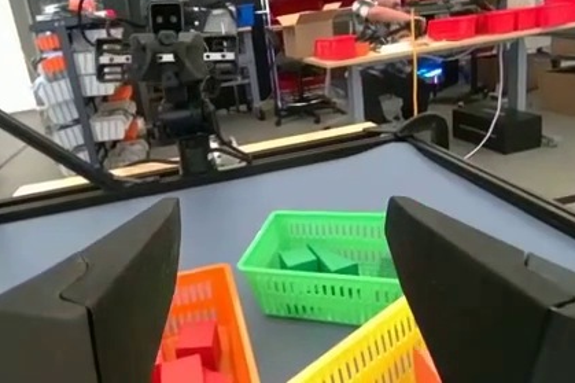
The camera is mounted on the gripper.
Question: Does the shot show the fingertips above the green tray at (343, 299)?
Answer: Yes

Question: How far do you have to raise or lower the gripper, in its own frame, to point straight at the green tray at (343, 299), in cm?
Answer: Down 19.0 cm

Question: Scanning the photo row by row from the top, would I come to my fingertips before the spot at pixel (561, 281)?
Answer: Yes

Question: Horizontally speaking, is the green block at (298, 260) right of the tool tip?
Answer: Yes

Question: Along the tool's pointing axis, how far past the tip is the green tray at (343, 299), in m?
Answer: 0.190 m

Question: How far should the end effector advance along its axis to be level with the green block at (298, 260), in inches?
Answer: 10.1 in

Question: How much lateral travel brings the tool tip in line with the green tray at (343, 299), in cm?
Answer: Right 7.1 cm

